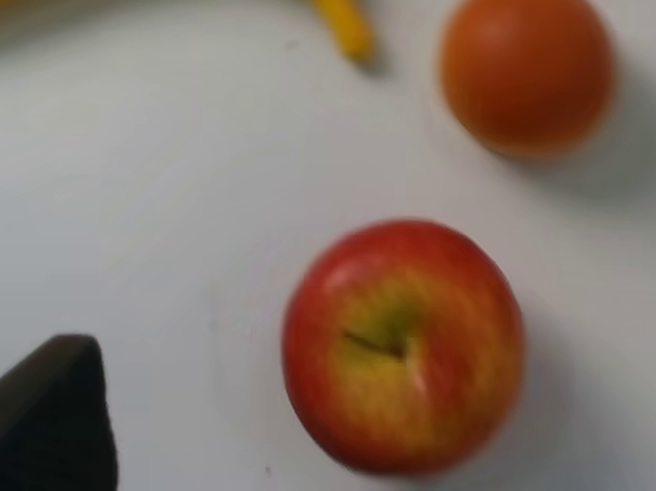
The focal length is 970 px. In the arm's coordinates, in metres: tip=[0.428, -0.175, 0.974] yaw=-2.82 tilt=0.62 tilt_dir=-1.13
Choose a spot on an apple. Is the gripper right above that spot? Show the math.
Apple: at (404, 323)
Spot straight below the gripper: (442, 333)
Error right in the picture ≈ -0.012 m
Error up in the picture ≈ 0.003 m
Picture right, in the arm's axes = (cos(yaw), sin(yaw)) = (cos(-2.82), sin(-2.82)) = (-0.949, -0.316)
Picture up, in the arm's axes = (-sin(yaw), cos(yaw)) = (0.316, -0.949)
Move = error right · picture right + error up · picture up = -0.012 · (-0.949, -0.316) + 0.003 · (0.316, -0.949) = (0.012, 0.001) m
New position = tip + move = (0.428, -0.175) + (0.012, 0.001) = (0.440, -0.174) m
Distance to move = √(0.012² + 0.001²) = 0.012 m
Lined up (within 0.02 m)? 0.012 < 0.02, so yes
